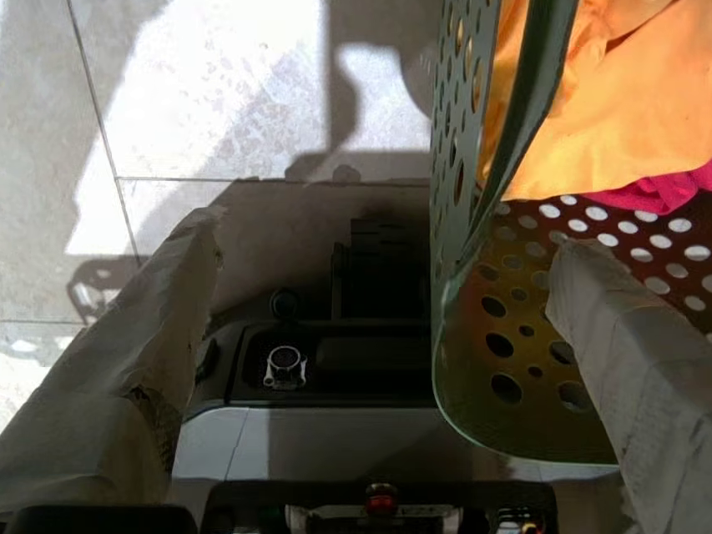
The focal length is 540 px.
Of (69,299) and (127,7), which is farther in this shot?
(69,299)

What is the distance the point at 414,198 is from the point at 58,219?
374 mm

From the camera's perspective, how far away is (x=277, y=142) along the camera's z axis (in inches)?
20.08

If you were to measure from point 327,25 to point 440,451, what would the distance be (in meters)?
0.351

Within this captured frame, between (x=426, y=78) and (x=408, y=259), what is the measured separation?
162 mm

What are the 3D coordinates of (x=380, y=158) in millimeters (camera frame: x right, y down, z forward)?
(22, -105, 526)

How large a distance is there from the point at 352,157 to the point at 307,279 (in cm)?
15.6

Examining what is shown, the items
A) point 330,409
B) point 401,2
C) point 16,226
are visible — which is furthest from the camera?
point 16,226

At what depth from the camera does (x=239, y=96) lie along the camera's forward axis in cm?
48.2

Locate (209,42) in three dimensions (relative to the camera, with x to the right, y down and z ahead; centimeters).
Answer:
(-12.4, -19.1, 45.3)

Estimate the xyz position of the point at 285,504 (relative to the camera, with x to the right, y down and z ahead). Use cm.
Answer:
(-5.4, 18.1, 40.7)

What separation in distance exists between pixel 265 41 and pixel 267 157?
107 mm

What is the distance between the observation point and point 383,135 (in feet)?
1.680

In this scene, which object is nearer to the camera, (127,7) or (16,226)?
(127,7)

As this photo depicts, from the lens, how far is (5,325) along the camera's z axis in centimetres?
65.8

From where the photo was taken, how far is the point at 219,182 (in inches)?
21.01

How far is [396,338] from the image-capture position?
0.391m

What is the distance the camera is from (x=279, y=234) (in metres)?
0.573

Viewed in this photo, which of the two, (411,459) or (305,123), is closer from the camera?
(411,459)

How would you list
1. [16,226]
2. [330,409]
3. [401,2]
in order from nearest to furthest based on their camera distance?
1. [330,409]
2. [401,2]
3. [16,226]

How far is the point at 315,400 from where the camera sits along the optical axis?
350mm

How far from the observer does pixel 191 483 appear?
0.399 m

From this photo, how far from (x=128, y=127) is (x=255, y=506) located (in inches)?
13.85
